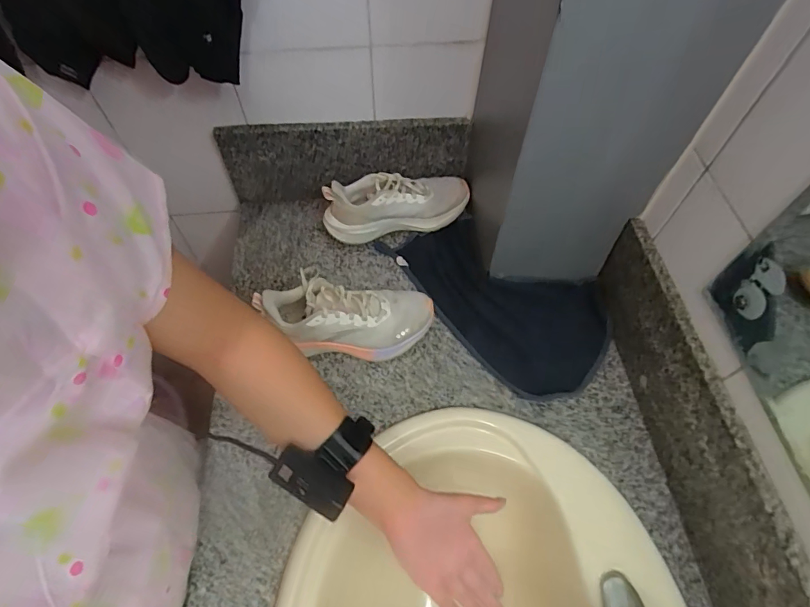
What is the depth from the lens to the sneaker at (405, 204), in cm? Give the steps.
Opposite edges: (323, 216), (469, 190)
Physical size across the line of sight ≈ 25.1 cm
Apparent size = √((469 − 323)² + (216 − 190)²) = 148 px
Focal length ≈ 450 px
Depth = focal length × physical size ÷ apparent size = 450 × 25.1 ÷ 148 = 76.3 cm
